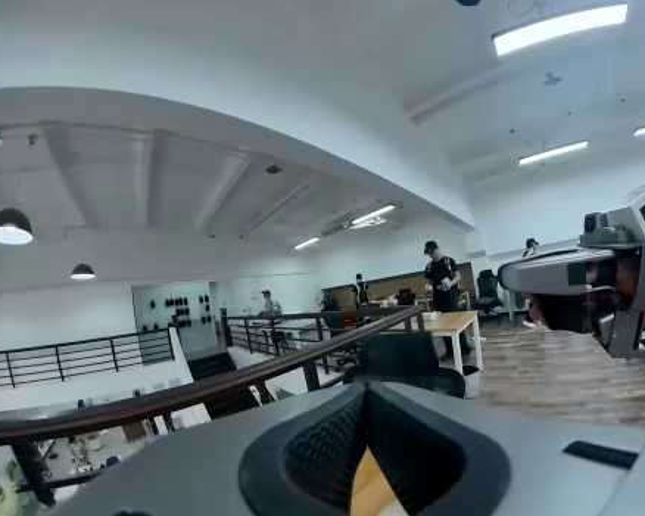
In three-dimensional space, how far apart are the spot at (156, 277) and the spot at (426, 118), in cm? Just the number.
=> 686.9
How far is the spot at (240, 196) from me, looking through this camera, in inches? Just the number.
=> 190.1
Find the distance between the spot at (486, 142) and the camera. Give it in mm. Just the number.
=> 3269
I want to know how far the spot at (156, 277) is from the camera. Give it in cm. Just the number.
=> 536.8
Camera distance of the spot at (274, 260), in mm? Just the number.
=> 7168
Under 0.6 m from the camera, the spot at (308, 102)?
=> no
